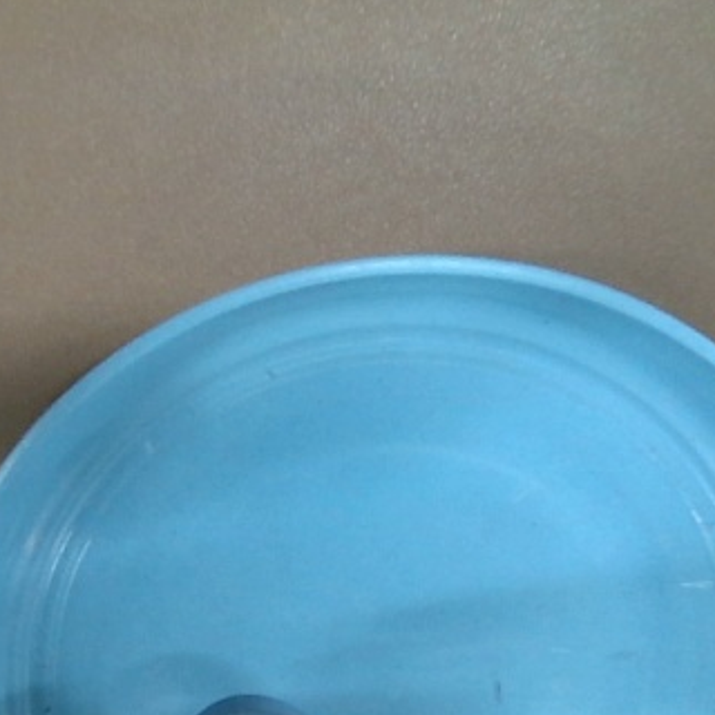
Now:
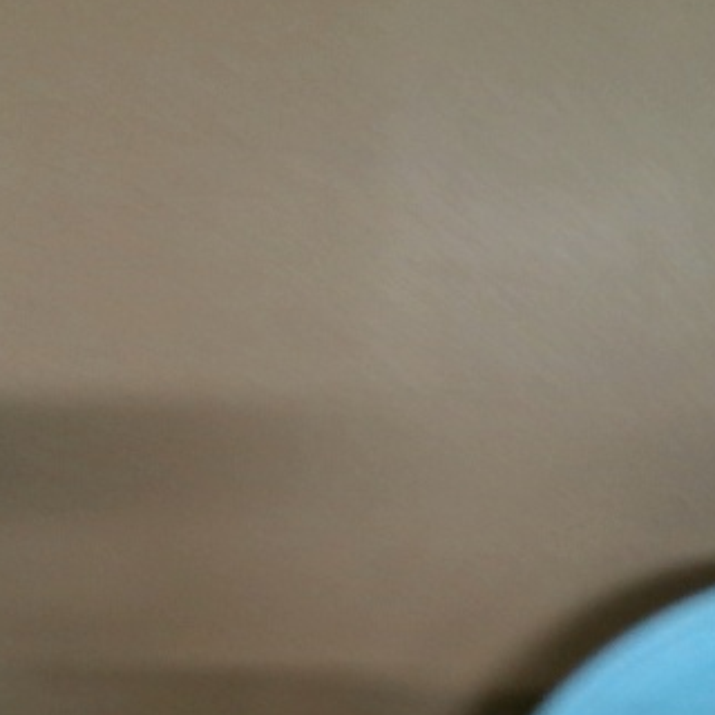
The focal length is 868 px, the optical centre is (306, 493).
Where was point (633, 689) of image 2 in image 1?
[101, 505]
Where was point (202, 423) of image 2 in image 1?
out of view
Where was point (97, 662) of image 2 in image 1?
out of view
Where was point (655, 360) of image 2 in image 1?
out of view
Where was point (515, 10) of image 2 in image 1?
out of view
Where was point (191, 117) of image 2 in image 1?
out of view
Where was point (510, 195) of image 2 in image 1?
out of view
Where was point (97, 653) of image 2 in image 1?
out of view
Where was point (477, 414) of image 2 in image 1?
out of view
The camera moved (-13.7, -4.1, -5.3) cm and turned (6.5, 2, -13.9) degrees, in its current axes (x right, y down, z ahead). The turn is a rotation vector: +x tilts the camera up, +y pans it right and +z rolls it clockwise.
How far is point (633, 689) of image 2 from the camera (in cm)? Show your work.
Match in image 1: (101, 505)
Lens distortion: small
Corrected for the turn = (101, 505) rotated by (-6.5, -2, 13.9) degrees = (59, 549)
Shift in x = 59 − 633 = -574 px
Pixels from centre = 59 − 306 = -247 px
Depth = (focal length × move right − pixels from centre × move ahead) / shift = (868 × (-13.7) − (-247) × (-5.3)) / (-574) = (-11891.6 − 1309.1) / (-574) = -13200.7 / (-574) = 23.0 cm
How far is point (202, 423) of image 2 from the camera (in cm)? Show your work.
Match in image 1: out of view, so can't triangulate
Estimated depth ≈ 22.4 cm
